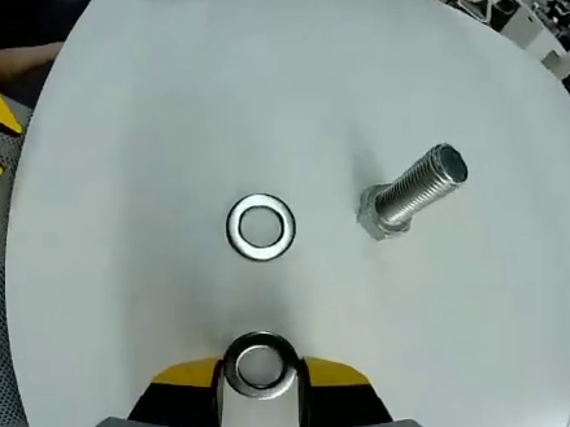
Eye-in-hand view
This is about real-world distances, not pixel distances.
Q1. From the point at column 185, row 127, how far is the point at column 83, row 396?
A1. ~17.3 cm.

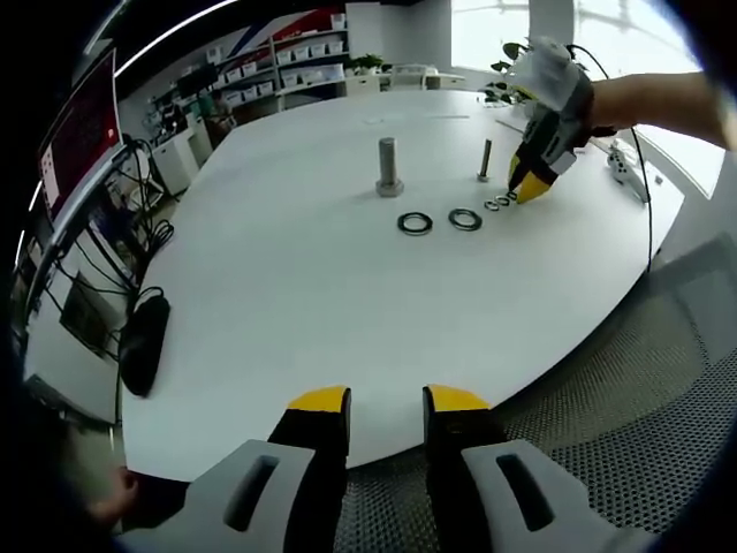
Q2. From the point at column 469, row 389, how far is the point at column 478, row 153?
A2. ~37.9 cm.

